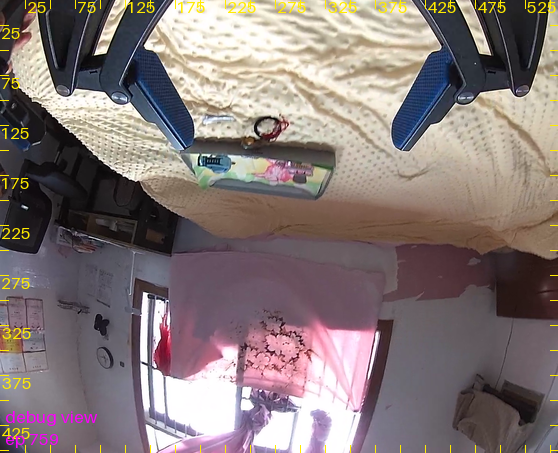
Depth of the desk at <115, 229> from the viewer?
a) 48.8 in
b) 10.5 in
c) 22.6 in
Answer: a
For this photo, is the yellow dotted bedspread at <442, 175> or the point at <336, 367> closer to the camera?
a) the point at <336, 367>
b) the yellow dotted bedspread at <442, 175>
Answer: b
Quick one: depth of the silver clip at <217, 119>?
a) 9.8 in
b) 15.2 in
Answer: b
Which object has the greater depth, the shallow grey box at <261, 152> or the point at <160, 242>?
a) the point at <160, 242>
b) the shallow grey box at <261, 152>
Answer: a
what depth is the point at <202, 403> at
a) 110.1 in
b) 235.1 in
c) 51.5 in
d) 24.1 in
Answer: c
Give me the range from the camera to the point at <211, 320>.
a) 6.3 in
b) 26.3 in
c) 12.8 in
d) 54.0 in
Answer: d
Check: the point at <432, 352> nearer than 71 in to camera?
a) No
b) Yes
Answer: b
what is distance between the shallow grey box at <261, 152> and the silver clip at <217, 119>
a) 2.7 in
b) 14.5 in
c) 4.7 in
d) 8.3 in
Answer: c
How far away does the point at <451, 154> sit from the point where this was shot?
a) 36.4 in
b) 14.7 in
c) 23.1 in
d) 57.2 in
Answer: b
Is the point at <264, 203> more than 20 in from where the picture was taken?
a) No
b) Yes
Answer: b
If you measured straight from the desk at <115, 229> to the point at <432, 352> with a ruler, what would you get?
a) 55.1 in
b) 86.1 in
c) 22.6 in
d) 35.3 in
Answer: b
